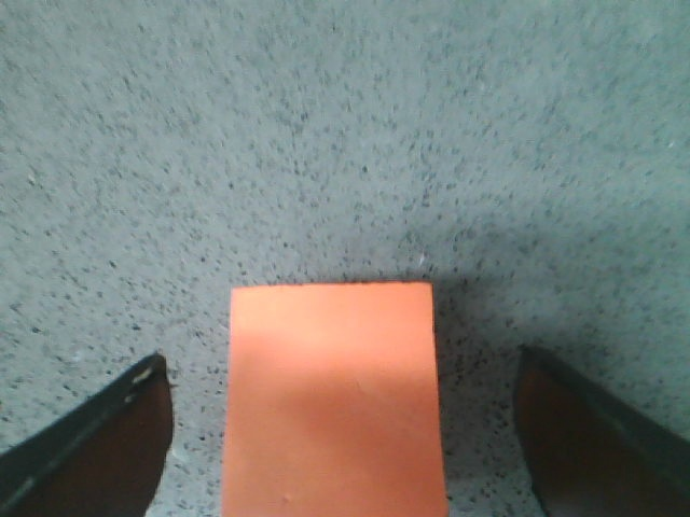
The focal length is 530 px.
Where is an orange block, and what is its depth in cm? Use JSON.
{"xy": [334, 433], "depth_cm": 14.4}
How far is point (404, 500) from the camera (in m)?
0.138
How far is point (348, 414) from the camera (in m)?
0.145
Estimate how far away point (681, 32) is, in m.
0.255
